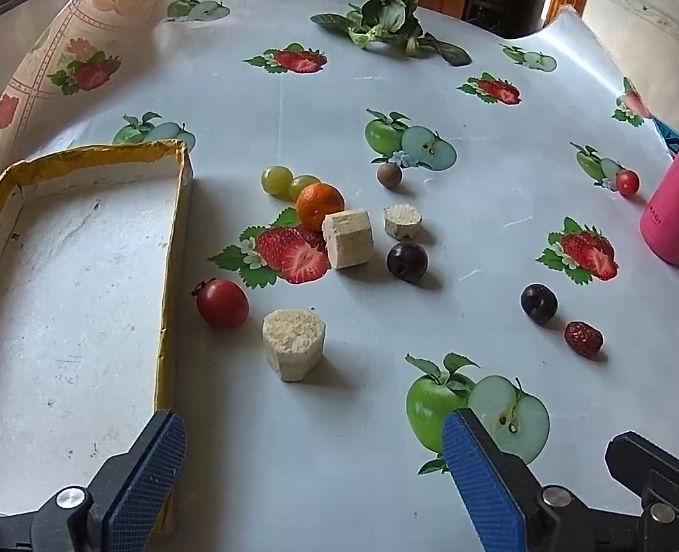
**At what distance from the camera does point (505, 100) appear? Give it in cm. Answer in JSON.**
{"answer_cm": 45.6}

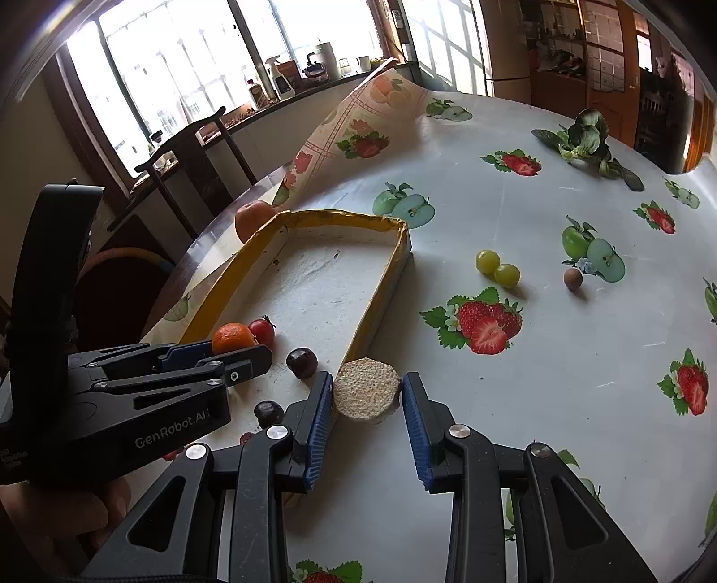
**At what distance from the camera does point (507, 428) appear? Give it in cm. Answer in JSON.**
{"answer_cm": 17.4}

